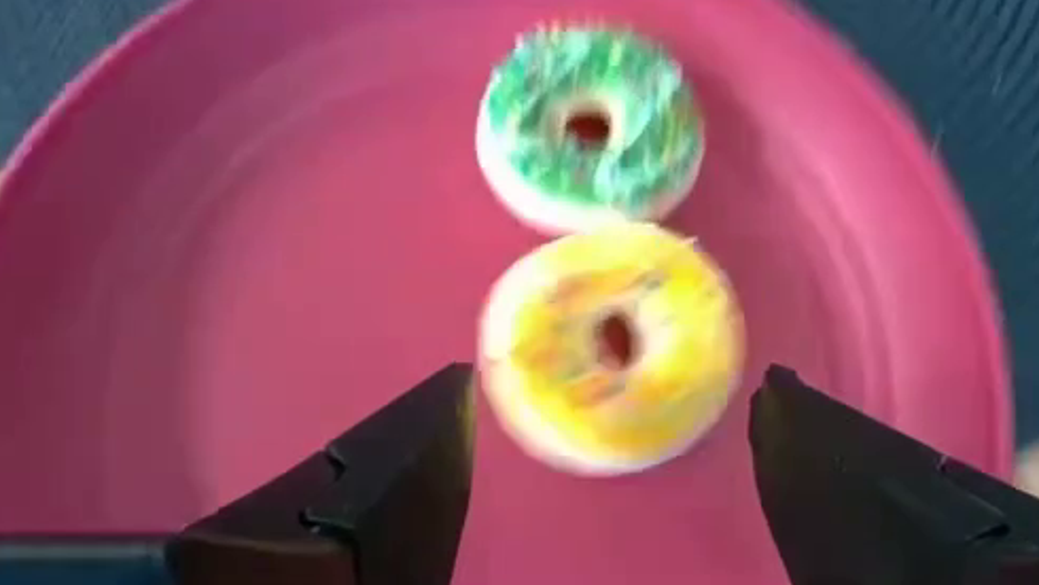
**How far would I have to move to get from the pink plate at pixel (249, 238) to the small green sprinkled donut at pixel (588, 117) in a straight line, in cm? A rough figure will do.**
About 7 cm.

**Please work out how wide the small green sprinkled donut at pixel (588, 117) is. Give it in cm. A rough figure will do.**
Approximately 5 cm.

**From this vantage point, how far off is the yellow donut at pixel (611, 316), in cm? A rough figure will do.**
Roughly 13 cm.

